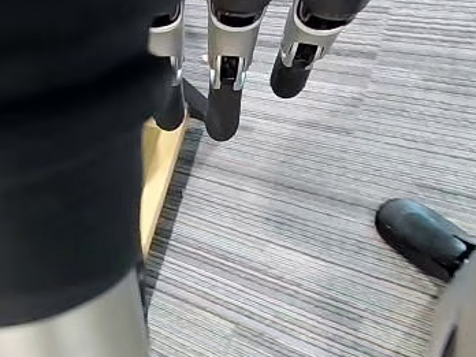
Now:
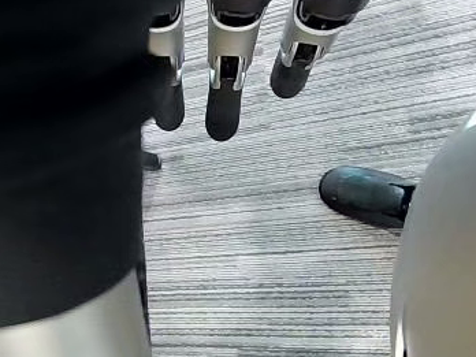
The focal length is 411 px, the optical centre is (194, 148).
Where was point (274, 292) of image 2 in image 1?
[290, 289]
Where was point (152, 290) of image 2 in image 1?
[173, 240]
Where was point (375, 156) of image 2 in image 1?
[445, 202]
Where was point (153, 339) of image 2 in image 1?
[158, 284]
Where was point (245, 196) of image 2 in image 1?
[298, 190]
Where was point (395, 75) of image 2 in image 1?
out of view
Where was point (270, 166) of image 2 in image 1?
[334, 171]
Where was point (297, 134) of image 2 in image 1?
[375, 151]
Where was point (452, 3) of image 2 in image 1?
out of view
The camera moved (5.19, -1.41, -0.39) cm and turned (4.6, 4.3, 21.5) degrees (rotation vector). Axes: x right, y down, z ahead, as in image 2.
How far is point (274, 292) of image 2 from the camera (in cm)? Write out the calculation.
In image 1: (290, 289)
Lens distortion: small
Corrected for the turn = (290, 289) rotated by (-4.6, -4.3, -21.5) degrees = (312, 283)
Shift in x = 312 - 274 = 38 px
Pixels from centre = 312 - 194 = 118 px
Depth = (focal length × move right - pixels from centre × move ahead) / shift = (411 × 5.19 - 118 × (-0.39)) / 38 = (2133.09 - (-46.02)) / 38 = 2179.11 / 38 = 57.3 cm
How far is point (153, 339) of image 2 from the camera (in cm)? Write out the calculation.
In image 1: (158, 284)
Lens distortion: small
Corrected for the turn = (158, 284) rotated by (-4.6, -4.3, -21.5) degrees = (187, 331)
Shift in x = 187 - 153 = 34 px
Pixels from centre = 187 - 194 = -7 px
Depth = (focal length × move right - pixels from centre × move ahead) / shift = (411 × 5.19 - (-7) × (-0.39)) / 34 = (2133.09 - 2.73) / 34 = 2130.36 / 34 = 62.7 cm
